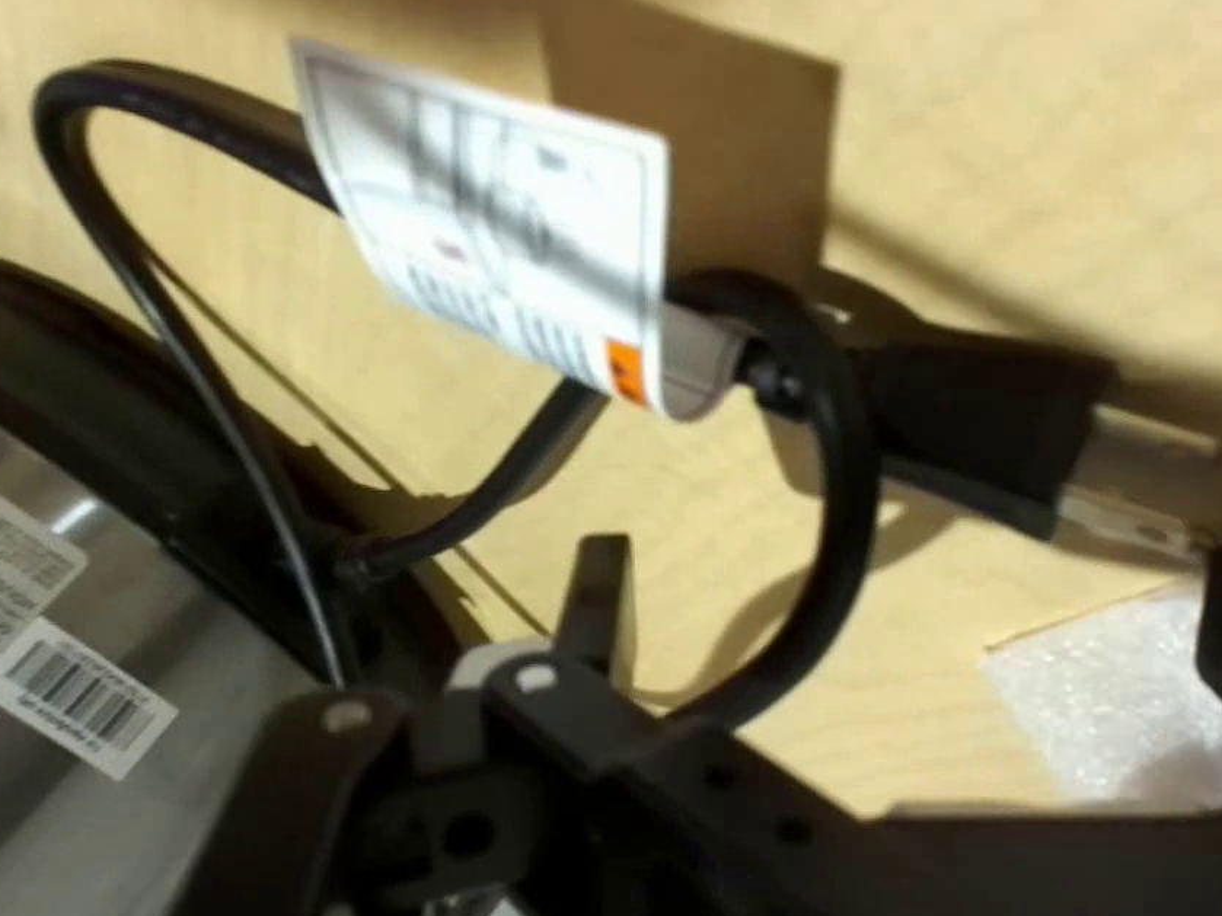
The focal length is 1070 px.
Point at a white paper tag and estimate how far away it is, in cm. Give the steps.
Location: (54, 683)
Opposite edges: (5, 650), (149, 748)
Size in the image = √((149 − 5)² + (748 − 650)²) = 174 px
Actual size ≈ 4.0 cm
Distance = focal length × actual size / size in the image = 1070 × 4.0 / 174 = 24.6 cm
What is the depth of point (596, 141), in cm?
12.2
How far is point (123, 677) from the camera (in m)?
0.263
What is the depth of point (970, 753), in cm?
24.4
